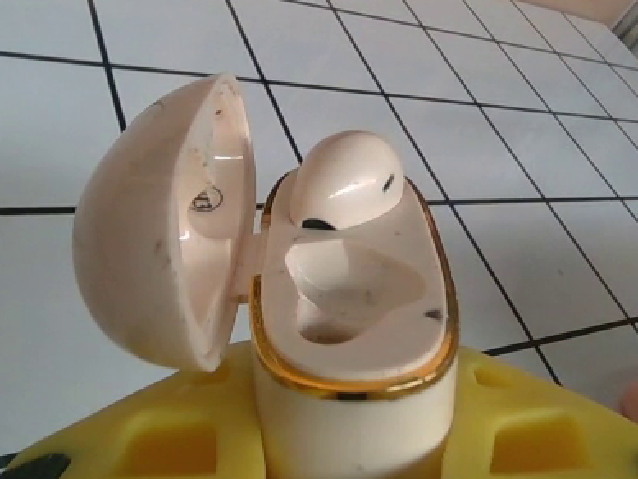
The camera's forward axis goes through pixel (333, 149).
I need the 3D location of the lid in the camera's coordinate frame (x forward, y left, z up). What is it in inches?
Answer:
(2.3, 0.6, -0.2)
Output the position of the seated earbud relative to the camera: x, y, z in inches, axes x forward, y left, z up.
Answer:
(3.3, -0.1, -0.1)
